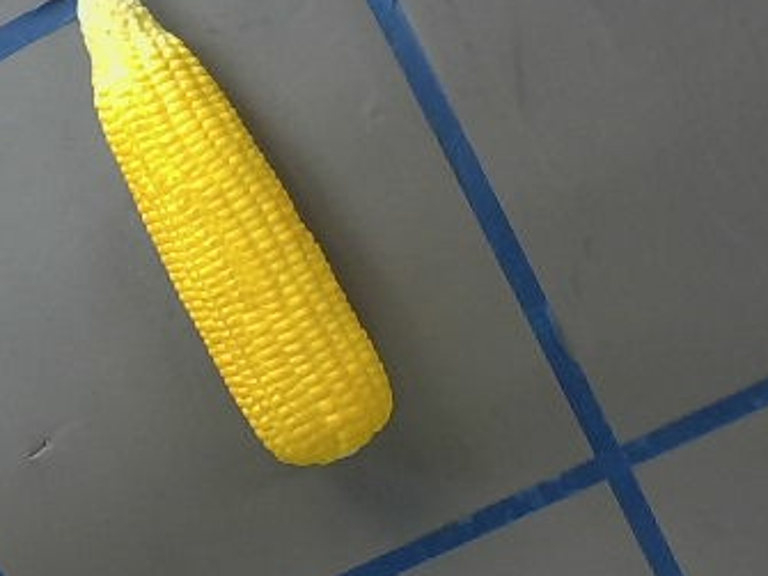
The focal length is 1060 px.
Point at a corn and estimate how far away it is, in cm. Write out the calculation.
Location: (262, 299)
Edge pixels: (159, 247), (279, 181)
Apparent span = sqrt((279 - 159)**2 + (247 - 181)**2) = 137 px
Real span ~ 4.6 cm
Distance = focal length * real span / apparent span = 1060 * 4.6 / 137 = 35.6 cm
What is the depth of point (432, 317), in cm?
39.4
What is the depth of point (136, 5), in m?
0.354
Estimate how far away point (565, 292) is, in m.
0.389
